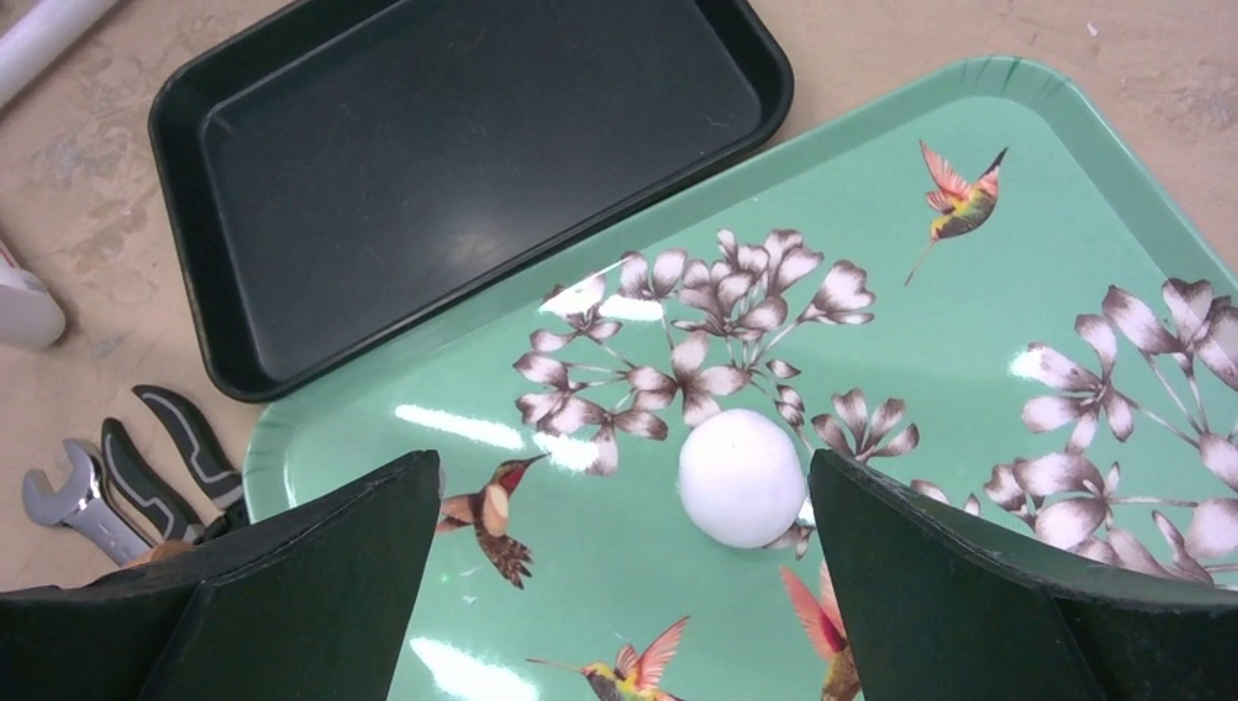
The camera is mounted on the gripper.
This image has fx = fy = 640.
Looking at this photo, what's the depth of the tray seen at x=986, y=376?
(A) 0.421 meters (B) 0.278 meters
(B) 0.278 meters

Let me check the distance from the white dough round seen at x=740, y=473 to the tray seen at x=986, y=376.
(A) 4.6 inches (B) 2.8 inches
(A) 4.6 inches

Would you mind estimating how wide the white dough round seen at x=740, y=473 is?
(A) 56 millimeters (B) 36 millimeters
(A) 56 millimeters

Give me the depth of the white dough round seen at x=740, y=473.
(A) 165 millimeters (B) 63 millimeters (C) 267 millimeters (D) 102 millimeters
(C) 267 millimeters

